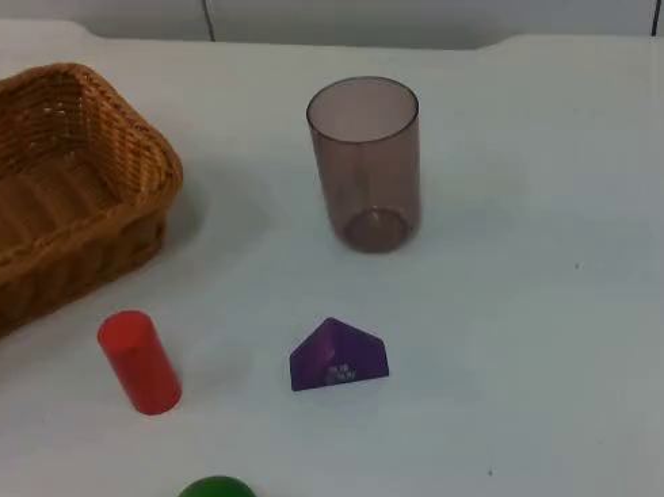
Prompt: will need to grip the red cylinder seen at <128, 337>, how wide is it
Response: 2.7 cm

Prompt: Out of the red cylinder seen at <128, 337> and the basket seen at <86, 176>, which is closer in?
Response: The nearer one is the red cylinder.

